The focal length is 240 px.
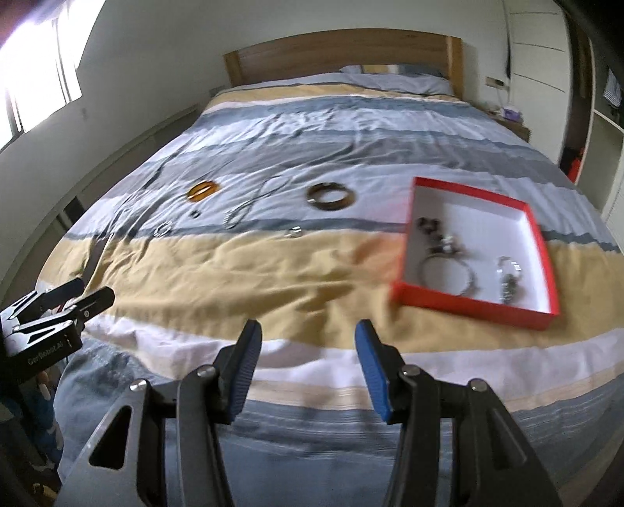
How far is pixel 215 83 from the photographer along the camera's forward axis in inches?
62.11

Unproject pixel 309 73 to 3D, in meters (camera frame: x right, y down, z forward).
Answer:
(0.002, -1.433, 1.401)

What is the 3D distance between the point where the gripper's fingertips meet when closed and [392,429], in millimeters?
116

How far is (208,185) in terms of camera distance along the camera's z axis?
0.490 meters

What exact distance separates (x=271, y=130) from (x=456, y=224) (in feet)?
2.200

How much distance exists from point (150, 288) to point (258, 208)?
0.723 feet

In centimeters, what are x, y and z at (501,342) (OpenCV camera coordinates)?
(19.8, 8.2, 17.6)

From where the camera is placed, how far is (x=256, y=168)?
1.659ft

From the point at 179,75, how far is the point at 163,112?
43.3 cm

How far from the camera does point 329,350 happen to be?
21.8 centimetres

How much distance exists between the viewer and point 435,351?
0.630 ft

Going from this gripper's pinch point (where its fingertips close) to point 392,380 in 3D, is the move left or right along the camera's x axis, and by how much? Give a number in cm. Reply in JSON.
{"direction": "right", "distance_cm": 2.7}

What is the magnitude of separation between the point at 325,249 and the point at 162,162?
2.644ft

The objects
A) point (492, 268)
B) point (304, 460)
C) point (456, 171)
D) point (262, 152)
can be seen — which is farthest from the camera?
point (262, 152)

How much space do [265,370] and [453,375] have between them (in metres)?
0.175

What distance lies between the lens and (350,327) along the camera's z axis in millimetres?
229

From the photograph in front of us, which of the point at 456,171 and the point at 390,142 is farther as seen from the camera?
the point at 390,142

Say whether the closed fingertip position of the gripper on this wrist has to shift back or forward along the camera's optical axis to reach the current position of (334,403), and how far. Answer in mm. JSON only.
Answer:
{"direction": "forward", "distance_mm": 44}

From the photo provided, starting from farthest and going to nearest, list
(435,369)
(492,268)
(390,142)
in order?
(390,142), (492,268), (435,369)

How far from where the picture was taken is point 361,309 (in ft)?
0.793

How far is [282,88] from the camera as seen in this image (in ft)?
4.038

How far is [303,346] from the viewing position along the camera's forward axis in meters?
0.219

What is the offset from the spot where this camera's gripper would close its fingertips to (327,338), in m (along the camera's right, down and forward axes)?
(0.017, 0.039, 0.098)

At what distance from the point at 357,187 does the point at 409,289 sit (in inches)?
9.31

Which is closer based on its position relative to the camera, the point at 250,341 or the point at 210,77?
the point at 250,341

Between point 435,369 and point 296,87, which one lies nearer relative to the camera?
point 435,369

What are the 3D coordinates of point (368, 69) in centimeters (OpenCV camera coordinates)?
(42.1, -135.9, 124.6)
